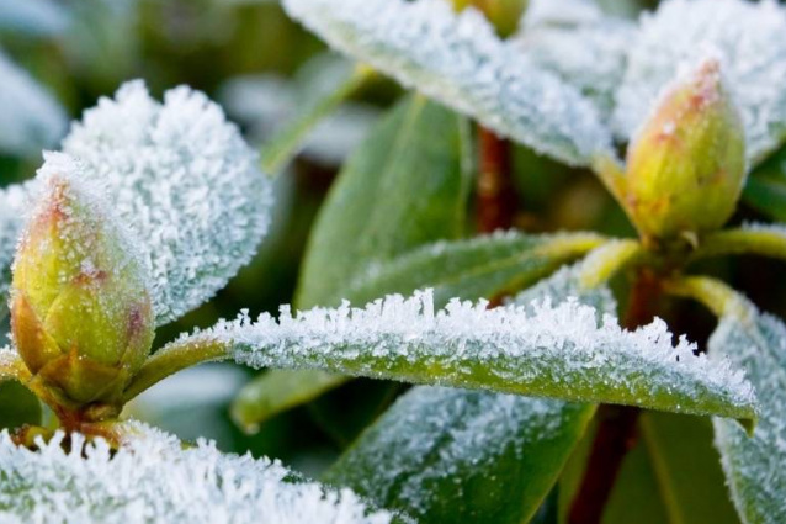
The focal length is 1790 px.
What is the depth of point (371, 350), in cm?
22.4
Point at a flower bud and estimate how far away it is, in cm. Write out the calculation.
Position in the image: (78, 292)
Opposite edges: (58, 154), (95, 401)
Size in the image = sqrt((95 - 58)**2 + (401 - 154)**2) = 250 px
Physical size ~ 3.2 cm
Depth = focal length * physical size / size in the image = 1790 * 3.2 / 250 = 22.9 cm
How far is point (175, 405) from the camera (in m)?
0.454
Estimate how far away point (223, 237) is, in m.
0.259
